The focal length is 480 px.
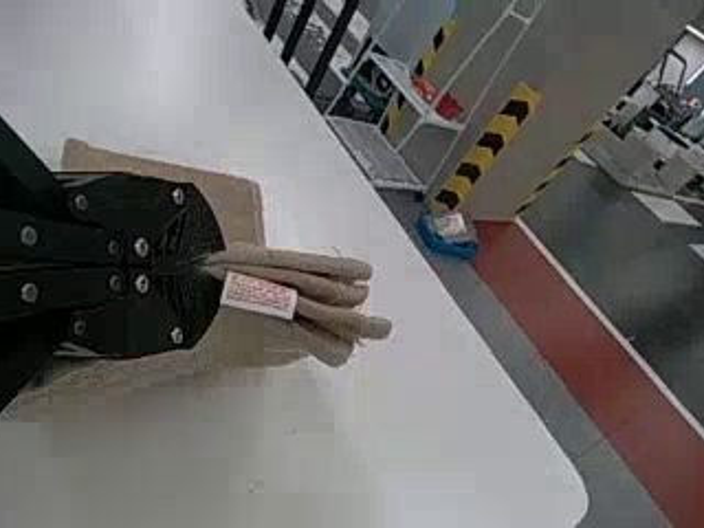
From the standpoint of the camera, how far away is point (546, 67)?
210.4 centimetres

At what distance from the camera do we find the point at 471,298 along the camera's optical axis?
7.156 ft

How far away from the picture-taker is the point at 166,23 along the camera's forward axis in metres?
0.726

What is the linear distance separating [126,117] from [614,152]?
23.352 ft

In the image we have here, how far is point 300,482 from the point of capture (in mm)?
334

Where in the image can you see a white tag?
(258, 298)

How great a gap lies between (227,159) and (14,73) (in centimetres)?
21.1

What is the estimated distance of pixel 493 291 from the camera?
233.1cm

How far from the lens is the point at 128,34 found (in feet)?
2.135

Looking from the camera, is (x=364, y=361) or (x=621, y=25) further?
(x=621, y=25)

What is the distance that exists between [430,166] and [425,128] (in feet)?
0.672

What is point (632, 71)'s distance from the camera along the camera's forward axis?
2392 mm

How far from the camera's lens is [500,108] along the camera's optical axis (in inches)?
89.77

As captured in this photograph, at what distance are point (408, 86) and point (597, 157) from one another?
4954 millimetres

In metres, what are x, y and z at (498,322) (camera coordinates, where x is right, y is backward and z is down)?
(0.672, -2.147, 0.268)

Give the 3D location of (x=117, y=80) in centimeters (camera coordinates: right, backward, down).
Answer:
(-26.6, -56.1, -21.0)

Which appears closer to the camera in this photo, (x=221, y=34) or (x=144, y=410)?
(x=144, y=410)

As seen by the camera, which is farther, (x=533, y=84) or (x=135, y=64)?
(x=533, y=84)
